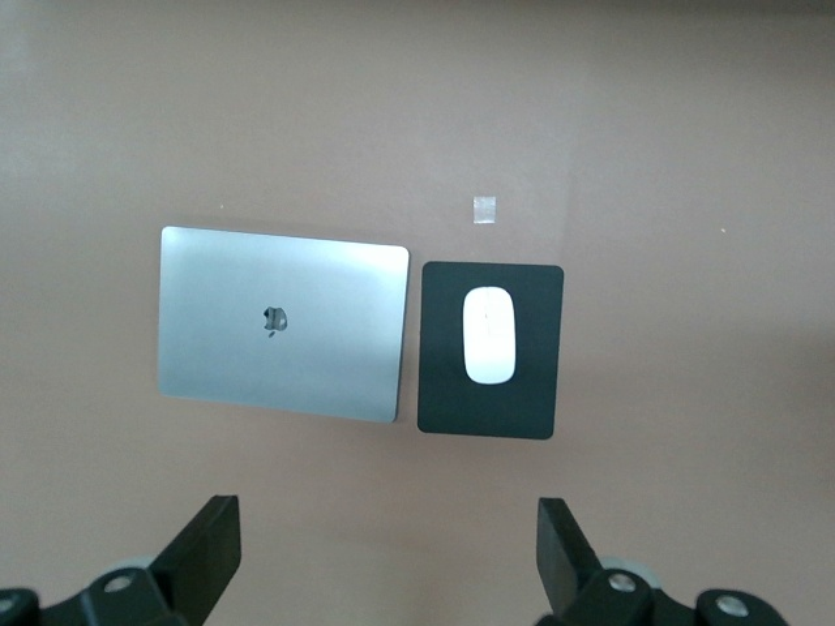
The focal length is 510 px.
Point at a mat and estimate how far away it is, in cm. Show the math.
Position in the image: (444, 391)
Opposite edges: (485, 435), (493, 263)
Span in pixels = √((493 - 485)² + (435 - 263)²) = 172 px
Physical span ≈ 20.5 cm
Distance from the camera = focal length × physical span / span in pixels = 510 × 20.5 / 172 = 60.8 cm
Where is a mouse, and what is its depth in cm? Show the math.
Position in the image: (488, 335)
Opposite edges: (487, 287), (491, 383)
Span in pixels = √((491 - 487)² + (383 - 287)²) = 96 px
Physical span ≈ 11.4 cm
Distance from the camera = focal length × physical span / span in pixels = 510 × 11.4 / 96 = 60.6 cm
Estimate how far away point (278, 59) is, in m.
0.580
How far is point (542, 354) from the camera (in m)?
0.590
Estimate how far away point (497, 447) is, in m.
0.609
